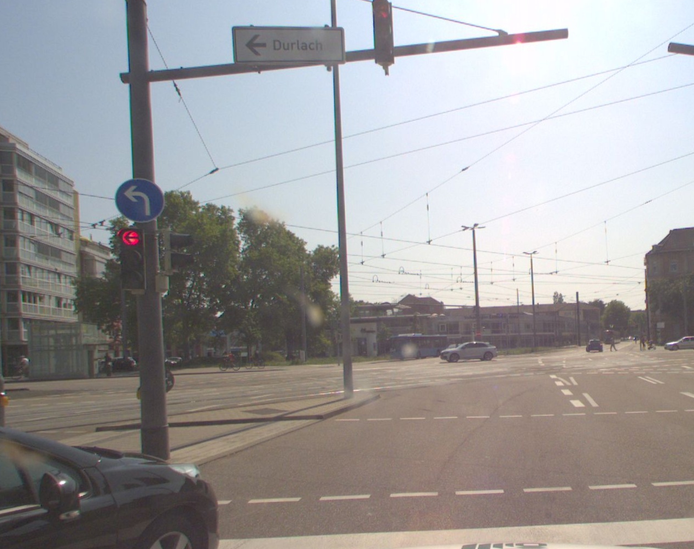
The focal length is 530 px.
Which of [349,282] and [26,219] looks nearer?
[349,282]

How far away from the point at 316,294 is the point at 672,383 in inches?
2524

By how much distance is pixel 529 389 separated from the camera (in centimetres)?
1618

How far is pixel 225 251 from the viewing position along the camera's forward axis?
63068 mm

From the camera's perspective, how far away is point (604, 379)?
18416mm

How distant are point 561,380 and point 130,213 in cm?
1536

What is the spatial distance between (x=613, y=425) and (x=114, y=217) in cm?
836

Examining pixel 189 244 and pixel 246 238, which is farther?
pixel 246 238

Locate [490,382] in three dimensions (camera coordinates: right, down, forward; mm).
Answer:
(5317, 3951, 19090)

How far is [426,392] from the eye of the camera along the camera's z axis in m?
16.8

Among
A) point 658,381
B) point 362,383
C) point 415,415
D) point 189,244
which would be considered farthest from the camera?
point 362,383

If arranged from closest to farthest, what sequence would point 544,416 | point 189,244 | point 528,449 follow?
point 528,449 → point 189,244 → point 544,416

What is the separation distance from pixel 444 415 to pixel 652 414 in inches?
177

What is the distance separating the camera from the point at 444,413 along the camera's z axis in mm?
11608

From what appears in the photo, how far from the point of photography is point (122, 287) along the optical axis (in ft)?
212

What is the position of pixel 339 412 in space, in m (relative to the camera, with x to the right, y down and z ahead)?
(-0.10, 3.10, 12.34)

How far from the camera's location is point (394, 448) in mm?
7822

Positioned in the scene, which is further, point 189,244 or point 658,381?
point 658,381

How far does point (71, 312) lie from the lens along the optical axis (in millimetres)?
63841

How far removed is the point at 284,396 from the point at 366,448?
10747 mm

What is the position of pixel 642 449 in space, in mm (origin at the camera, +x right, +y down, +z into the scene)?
(4040, 2360, 6396)

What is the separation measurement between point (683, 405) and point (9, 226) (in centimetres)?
6731

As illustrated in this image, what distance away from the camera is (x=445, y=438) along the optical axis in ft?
27.5
